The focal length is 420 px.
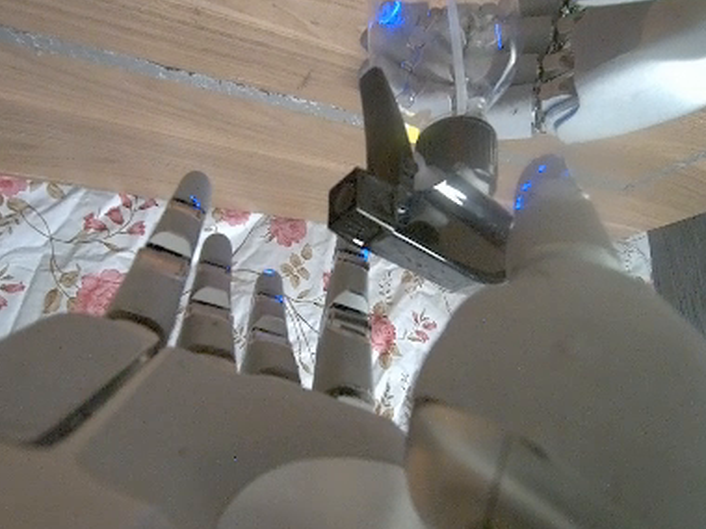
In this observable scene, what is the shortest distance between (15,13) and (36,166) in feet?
0.78

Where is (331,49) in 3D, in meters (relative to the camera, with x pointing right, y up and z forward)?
(-0.018, 0.159, 0.337)

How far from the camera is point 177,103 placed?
0.39m

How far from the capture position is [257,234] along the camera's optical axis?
624mm

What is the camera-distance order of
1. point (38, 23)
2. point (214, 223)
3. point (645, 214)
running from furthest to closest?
point (645, 214) → point (214, 223) → point (38, 23)

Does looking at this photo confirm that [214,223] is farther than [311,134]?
Yes

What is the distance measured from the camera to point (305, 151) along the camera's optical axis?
1.550 ft

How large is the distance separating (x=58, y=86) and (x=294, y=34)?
8.48 inches

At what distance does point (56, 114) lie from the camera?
1.282ft

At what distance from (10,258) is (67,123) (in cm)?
19.5

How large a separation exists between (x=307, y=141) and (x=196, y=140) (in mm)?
119

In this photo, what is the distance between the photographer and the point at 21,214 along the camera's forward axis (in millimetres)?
498

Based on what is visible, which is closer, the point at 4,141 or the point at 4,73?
the point at 4,73

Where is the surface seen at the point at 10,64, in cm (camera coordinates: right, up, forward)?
(-27.9, 15.0, 33.1)

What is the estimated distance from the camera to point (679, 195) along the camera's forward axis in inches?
24.79

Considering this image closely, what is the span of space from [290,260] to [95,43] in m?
0.36

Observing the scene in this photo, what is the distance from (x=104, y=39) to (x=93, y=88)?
6.2cm

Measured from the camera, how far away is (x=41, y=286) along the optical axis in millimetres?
488

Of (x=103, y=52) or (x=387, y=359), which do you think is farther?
(x=387, y=359)

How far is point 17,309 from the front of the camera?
47.3 cm

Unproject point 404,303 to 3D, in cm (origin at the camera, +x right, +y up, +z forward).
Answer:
(8.1, -5.9, 67.4)

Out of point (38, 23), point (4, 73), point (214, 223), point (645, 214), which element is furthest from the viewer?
point (645, 214)

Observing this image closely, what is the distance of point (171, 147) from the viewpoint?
0.45 m
